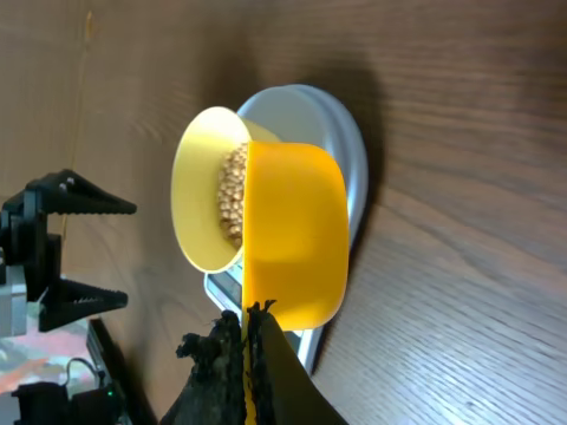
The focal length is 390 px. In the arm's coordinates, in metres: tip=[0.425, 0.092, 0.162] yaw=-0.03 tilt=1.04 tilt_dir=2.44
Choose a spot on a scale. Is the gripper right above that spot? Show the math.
Scale: at (293, 110)
Going straight down, the gripper lands at: (502, 307)
Offset right in the image ~ -0.105 m
Offset up in the image ~ 0.130 m
Image right, in the arm's axes = (cos(yaw), sin(yaw)) = (cos(-0.03), sin(-0.03)) = (1.000, -0.030)
Image up, in the arm's axes = (-sin(yaw), cos(yaw)) = (0.030, 1.000)
Move = offset right * image right + offset up * image up = -0.105 * (1.000, -0.030) + 0.130 * (0.030, 1.000) = (-0.101, 0.133) m
Goal = tip + move = (0.425, 0.092) + (-0.101, 0.133) = (0.324, 0.225) m
Distance to move = sqrt((-0.101)**2 + 0.133**2) = 0.167 m
Lined up (within 0.02 m)? 0.167 >= 0.02, so no
